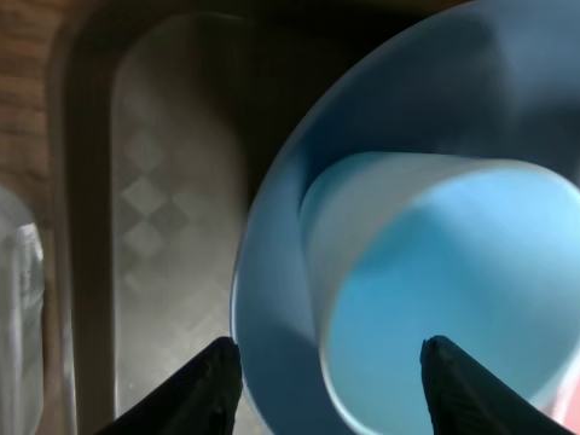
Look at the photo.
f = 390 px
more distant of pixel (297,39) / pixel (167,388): Pixel (297,39)
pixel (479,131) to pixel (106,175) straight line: 15 centimeters
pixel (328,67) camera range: 15 centimeters
